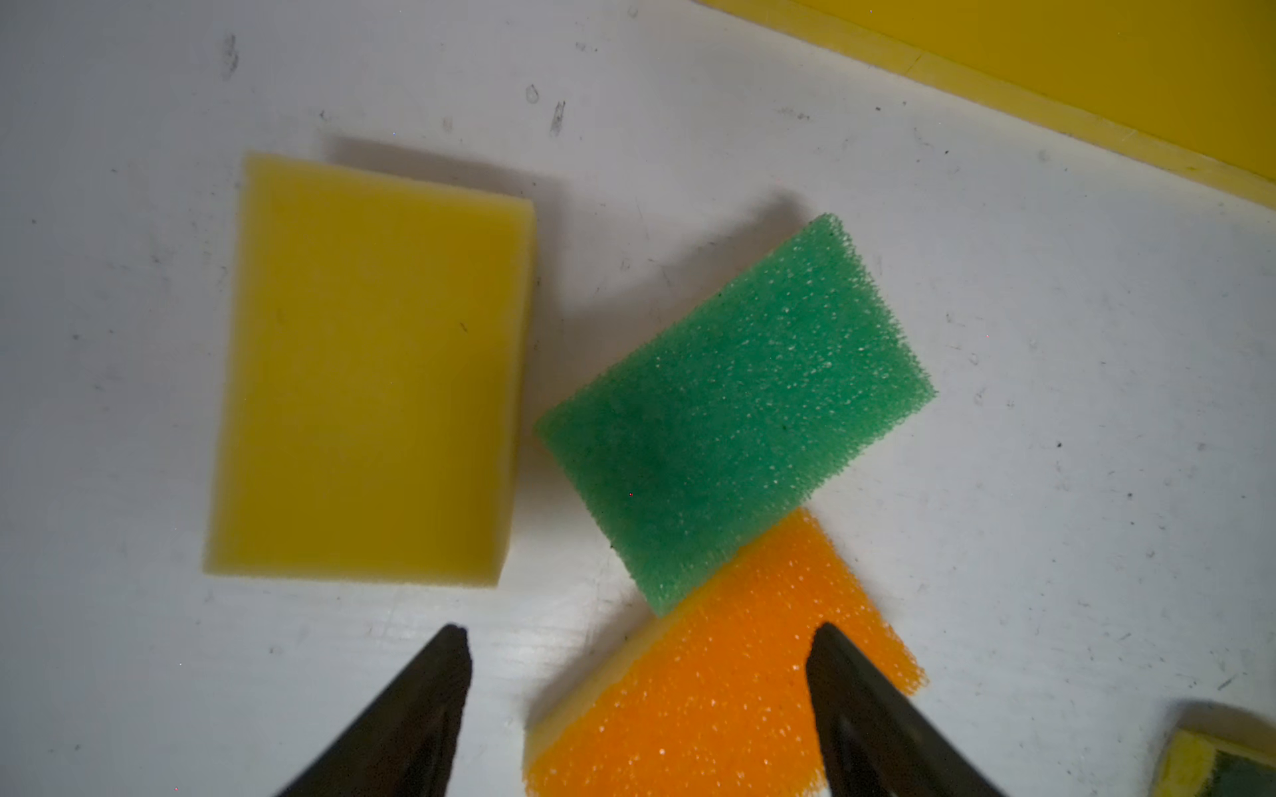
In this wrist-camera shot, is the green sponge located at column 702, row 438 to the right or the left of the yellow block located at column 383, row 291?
Right.
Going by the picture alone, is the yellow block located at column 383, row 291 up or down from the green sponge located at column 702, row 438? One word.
Up.
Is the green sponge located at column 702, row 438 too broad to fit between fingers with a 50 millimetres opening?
Yes.
